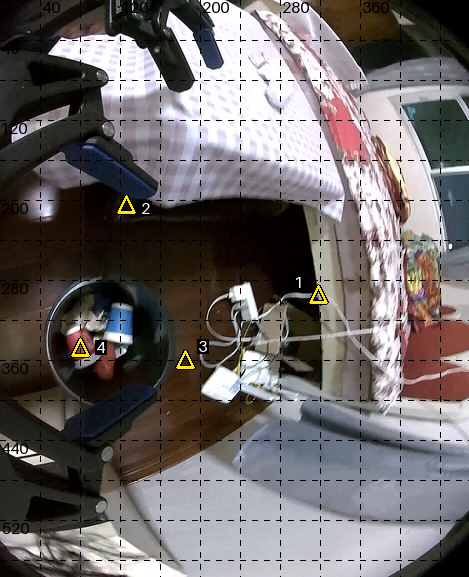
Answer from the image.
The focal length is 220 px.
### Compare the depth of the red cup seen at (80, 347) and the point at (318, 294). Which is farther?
point at (318, 294)

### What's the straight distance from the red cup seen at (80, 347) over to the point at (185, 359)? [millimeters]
371

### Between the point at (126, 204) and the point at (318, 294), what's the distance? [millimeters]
637

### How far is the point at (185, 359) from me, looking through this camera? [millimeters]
680

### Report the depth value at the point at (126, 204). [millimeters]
471

